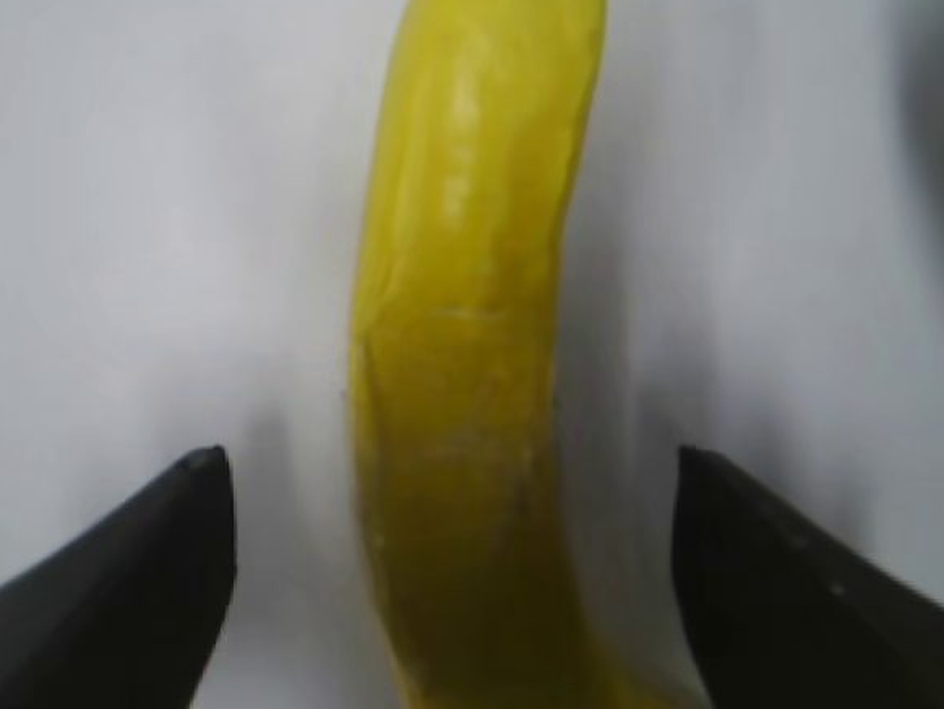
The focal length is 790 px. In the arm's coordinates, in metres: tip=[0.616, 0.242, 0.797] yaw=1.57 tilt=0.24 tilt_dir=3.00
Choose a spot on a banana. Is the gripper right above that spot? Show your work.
Banana: pixel (469, 338)
Spot straight below the gripper: (455, 508)
Offset right in the picture ~ 0.002 m
Offset up in the picture ~ 0.026 m
Picture right, in the arm's axes = (cos(yaw), sin(yaw)) = (cos(1.57), sin(1.57)) = (0.001, 1.000)
Picture up, in the arm's axes = (-sin(yaw), cos(yaw)) = (-1.000, 0.001)
Move = offset right * picture right + offset up * picture up = 0.002 * (0.001, 1.000) + 0.026 * (-1.000, 0.001) = (-0.026, 0.002) m
Goal = tip + move = (0.616, 0.242) + (-0.026, 0.002) = (0.590, 0.244) m
Length of the move = sqrt((-0.026)**2 + 0.002**2) = 0.026 m
Lined up (within 0.02 m)? 0.026 >= 0.02, so no
